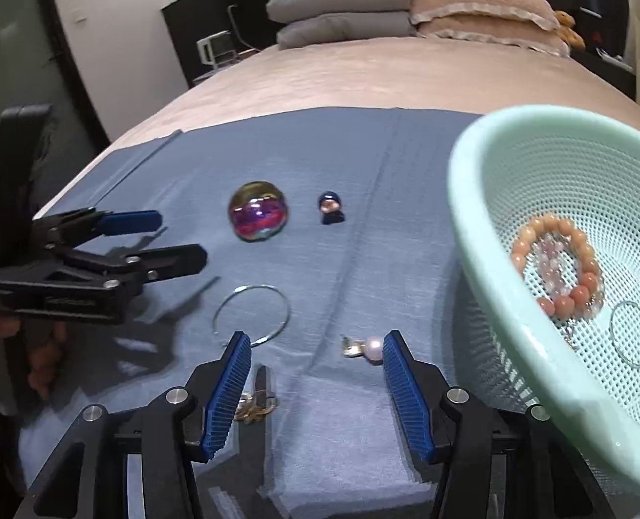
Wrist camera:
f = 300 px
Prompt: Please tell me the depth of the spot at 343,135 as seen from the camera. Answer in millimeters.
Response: About 267 mm.

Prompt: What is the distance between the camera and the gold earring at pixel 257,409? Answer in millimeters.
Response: About 112 mm.

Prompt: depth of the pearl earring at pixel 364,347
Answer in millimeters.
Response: About 125 mm.

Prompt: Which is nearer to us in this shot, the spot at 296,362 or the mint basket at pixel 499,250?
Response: The mint basket at pixel 499,250.

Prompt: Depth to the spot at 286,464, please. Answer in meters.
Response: About 0.096 m.

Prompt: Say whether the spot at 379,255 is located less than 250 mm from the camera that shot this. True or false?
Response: True.

